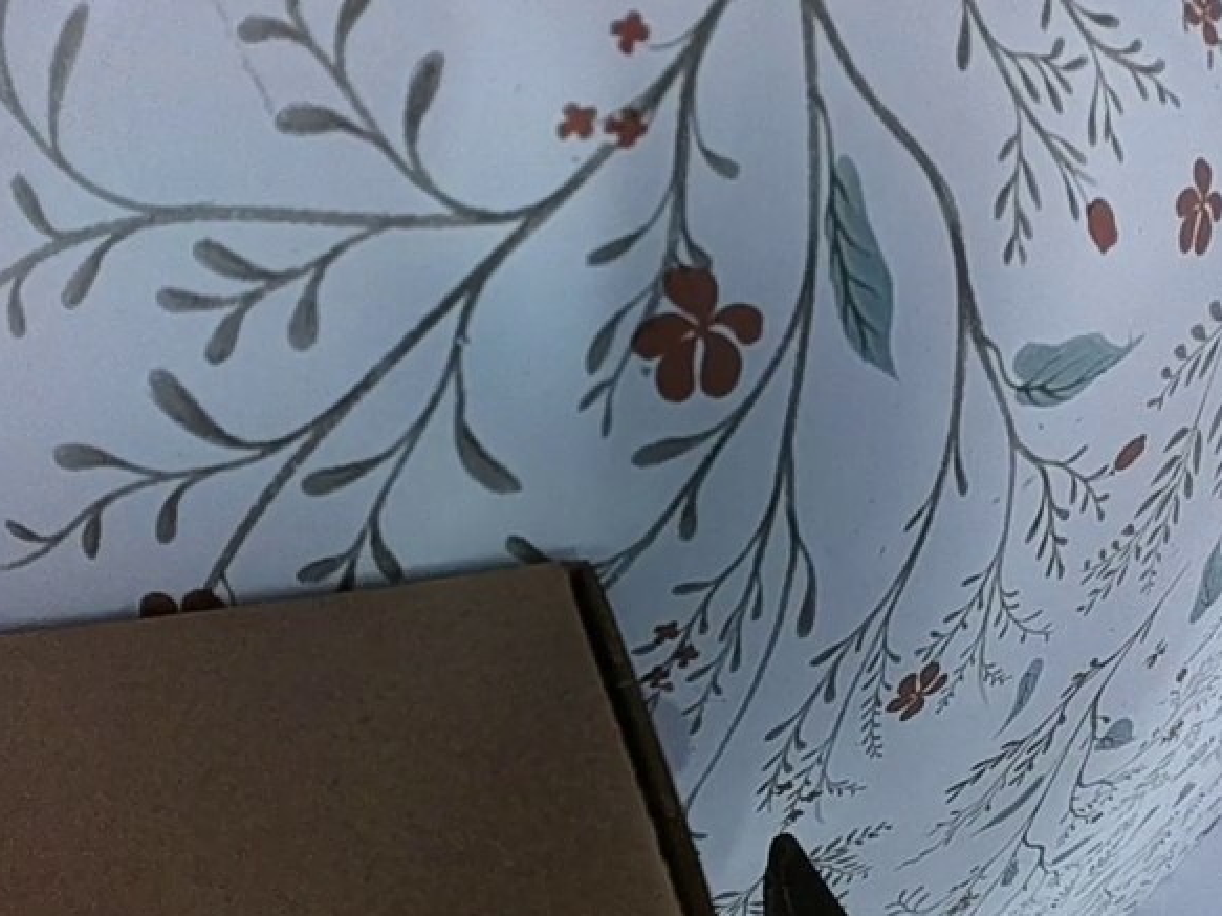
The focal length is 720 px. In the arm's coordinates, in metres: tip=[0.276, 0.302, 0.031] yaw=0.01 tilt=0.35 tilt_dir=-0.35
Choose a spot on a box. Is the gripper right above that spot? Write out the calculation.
Box: at (397, 795)
Where the gripper would land: (630, 756)
Error right in the picture ≈ -0.031 m
Error up in the picture ≈ 0.036 m, ignoring height (the point only appears below the landing spot because of the viewpoint)
Picture right, in the arm's axes = (cos(yaw), sin(yaw)) = (cos(0.01), sin(0.01)) = (1.000, 0.010)
Picture up, in the arm's axes = (-sin(yaw), cos(yaw)) = (-0.010, 1.000)
Move = error right * picture right + error up * picture up = -0.031 * (1.000, 0.010) + 0.036 * (-0.010, 1.000) = (-0.031, 0.036) m
Target = tip + move = (0.276, 0.302) + (-0.031, 0.036) = (0.245, 0.338) m
Distance to move = sqrt((-0.031)^2 + 0.036^2) = 0.048 m
Lined up (within 0.02 m)? 0.048 >= 0.02, so no
